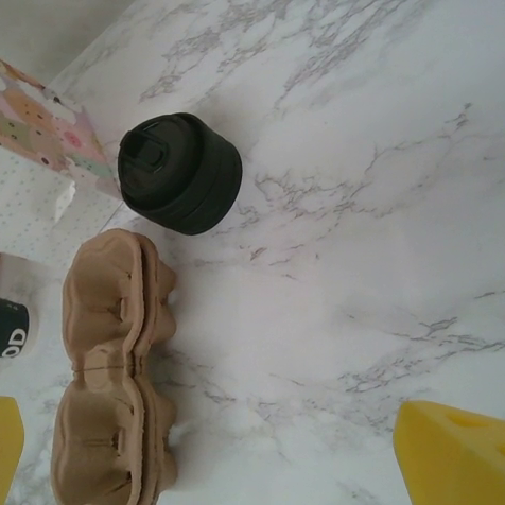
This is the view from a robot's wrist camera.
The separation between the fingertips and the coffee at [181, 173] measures 23.4 cm.
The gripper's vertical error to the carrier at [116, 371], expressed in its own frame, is 13.0 cm down.
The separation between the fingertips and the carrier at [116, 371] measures 22.4 cm.
